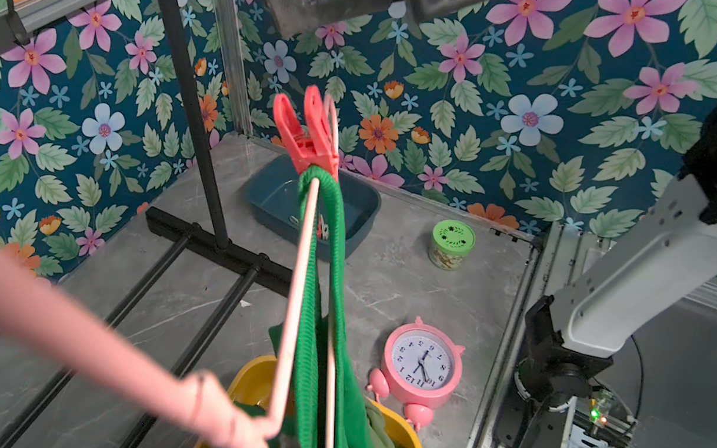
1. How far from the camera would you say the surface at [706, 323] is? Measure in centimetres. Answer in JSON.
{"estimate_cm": 71.3}
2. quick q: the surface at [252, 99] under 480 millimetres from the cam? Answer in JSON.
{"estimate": false}
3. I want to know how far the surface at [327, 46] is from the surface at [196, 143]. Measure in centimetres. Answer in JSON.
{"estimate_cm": 38.6}
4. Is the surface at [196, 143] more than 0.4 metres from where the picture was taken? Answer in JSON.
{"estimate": true}
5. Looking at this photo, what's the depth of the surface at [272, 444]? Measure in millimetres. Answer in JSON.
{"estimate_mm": 88}
